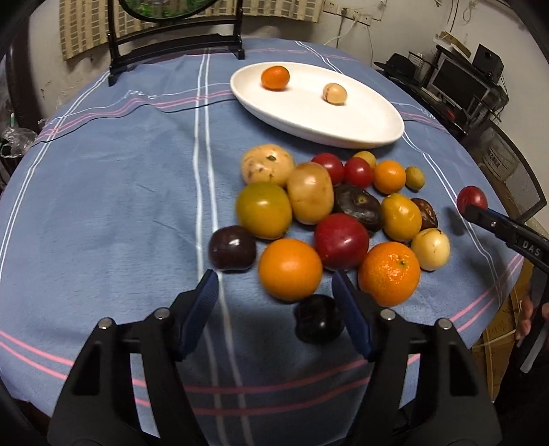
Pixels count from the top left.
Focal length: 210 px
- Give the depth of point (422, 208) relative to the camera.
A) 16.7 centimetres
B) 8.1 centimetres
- A) 16.7 centimetres
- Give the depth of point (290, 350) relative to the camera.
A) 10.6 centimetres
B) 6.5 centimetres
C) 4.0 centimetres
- A) 10.6 centimetres
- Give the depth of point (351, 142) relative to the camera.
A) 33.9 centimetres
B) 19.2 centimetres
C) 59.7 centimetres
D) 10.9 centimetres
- B) 19.2 centimetres
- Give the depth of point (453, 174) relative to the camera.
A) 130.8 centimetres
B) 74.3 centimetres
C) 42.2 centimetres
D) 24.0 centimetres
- D) 24.0 centimetres
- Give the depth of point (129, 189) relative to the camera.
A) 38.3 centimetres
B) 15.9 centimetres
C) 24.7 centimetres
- B) 15.9 centimetres
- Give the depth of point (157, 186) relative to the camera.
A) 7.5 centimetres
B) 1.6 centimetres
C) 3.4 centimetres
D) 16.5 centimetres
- D) 16.5 centimetres
